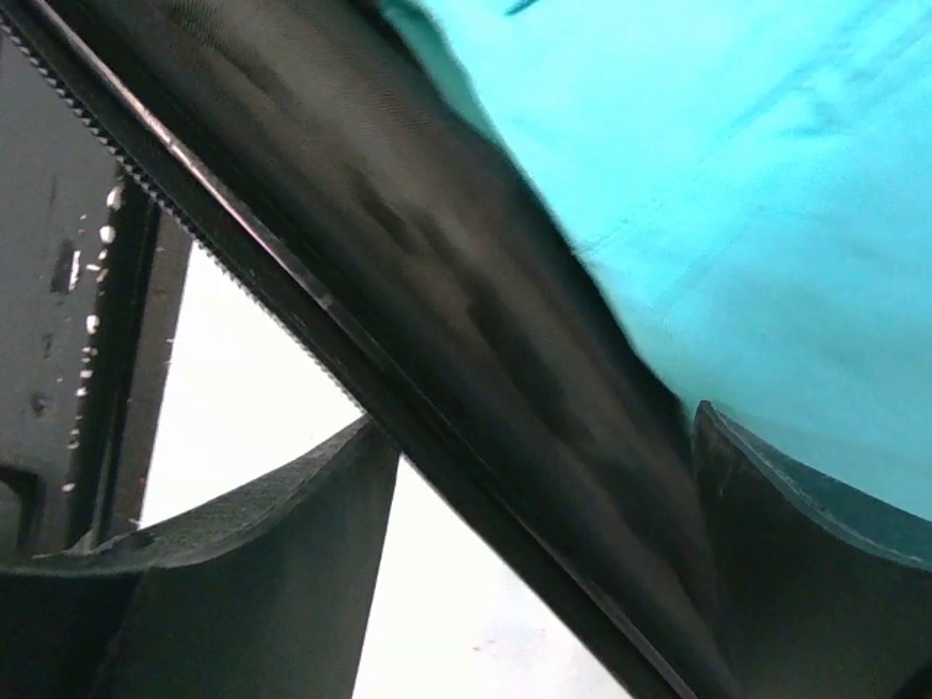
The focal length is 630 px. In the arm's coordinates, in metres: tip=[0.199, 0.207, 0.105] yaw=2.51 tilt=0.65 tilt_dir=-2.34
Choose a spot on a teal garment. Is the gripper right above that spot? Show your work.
Teal garment: pixel (875, 248)
Spot straight below the gripper: (544, 420)
Offset right in the image ≈ 0.074 m
Offset up in the image ≈ 0.042 m
Image right, in the arm's axes = (cos(yaw), sin(yaw)) = (cos(2.51), sin(2.51)) = (-0.807, 0.590)
Image up, in the arm's axes = (-sin(yaw), cos(yaw)) = (-0.590, -0.807)
Move = offset right × image right + offset up × image up = 0.074 × (-0.807, 0.590) + 0.042 × (-0.590, -0.807) = (-0.084, 0.010) m
Target = tip + move = (0.199, 0.207) + (-0.084, 0.010) = (0.115, 0.217) m
Distance to move = √((-0.084)² + 0.010²) = 0.085 m
Lined up (within 0.02 m)? 0.085 ≥ 0.02, so no
